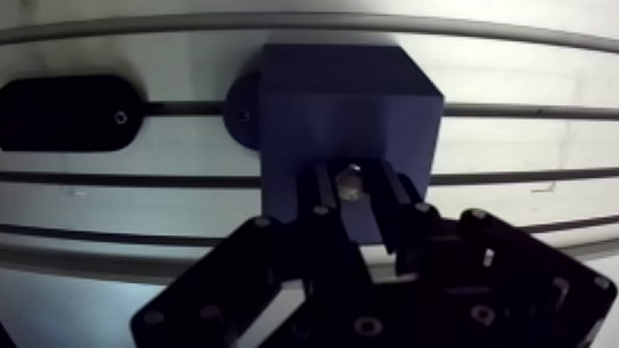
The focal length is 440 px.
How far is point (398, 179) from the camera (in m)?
0.155
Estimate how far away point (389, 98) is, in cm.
16.7
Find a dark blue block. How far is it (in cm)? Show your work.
Location: (351, 103)
Edge pixels: (260, 133), (437, 133)
Size in pixels = 437 − 260 = 177 px
Actual size ≈ 7.3 cm
Depth = focal length × actual size / size in pixels = 440 × 7.3 / 177 = 18.1 cm
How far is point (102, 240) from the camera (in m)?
0.296
